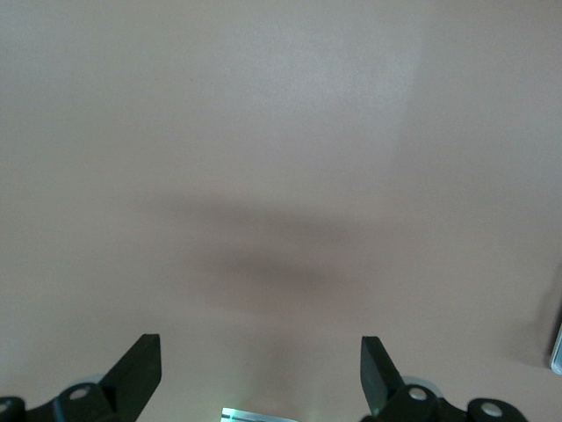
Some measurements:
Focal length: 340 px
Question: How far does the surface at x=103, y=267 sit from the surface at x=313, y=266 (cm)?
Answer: roughly 35.5 cm

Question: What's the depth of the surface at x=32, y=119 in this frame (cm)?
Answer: roughly 51.5 cm

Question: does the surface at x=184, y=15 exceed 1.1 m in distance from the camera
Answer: nope

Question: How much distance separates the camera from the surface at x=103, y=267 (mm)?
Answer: roughly 573 mm

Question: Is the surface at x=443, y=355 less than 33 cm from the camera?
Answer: nope

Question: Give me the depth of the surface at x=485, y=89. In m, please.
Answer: roughly 0.482 m

